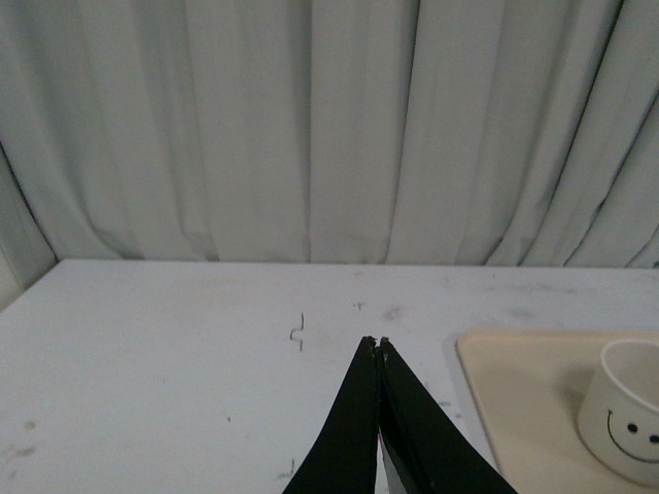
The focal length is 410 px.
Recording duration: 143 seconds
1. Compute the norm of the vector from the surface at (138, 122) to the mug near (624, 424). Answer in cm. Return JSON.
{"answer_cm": 58.1}
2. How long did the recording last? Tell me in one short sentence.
The recording lasted 143 seconds.
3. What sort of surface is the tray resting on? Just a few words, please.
A white, slightly marked tabletop
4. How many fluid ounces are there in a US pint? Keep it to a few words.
16 fluid ounces
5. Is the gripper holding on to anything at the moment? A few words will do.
No, nothing
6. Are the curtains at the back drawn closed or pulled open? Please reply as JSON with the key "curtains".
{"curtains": "closed"}
